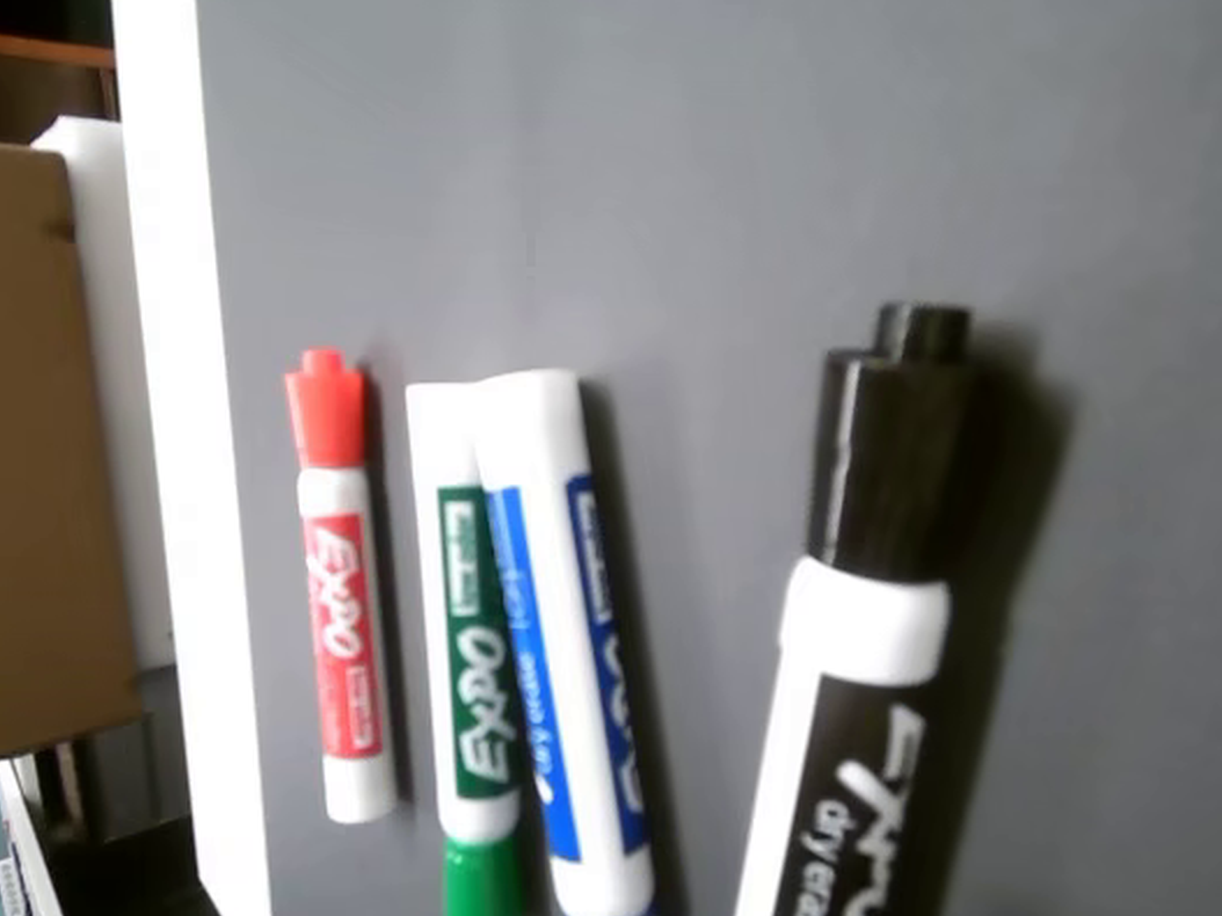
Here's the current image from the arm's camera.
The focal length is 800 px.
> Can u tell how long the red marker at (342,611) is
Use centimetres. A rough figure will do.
Roughly 13 cm at its longest.
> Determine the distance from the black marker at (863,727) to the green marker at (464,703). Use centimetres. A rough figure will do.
It's about 9 cm.
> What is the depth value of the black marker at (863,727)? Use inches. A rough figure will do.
Maybe 4 in.
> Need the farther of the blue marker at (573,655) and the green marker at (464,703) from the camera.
The green marker, by depth.
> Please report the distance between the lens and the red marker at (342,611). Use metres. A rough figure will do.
About 0.21 m from the camera.
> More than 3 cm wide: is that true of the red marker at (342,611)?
No.
